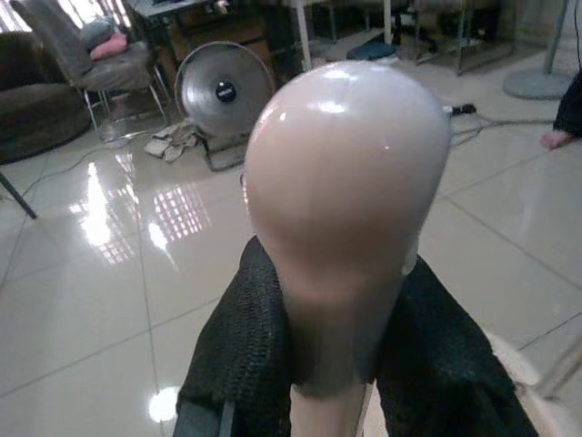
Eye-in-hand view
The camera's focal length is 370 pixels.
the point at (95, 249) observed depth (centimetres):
131
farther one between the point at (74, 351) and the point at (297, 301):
point at (74, 351)
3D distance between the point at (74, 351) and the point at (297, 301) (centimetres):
114
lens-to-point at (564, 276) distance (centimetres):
89
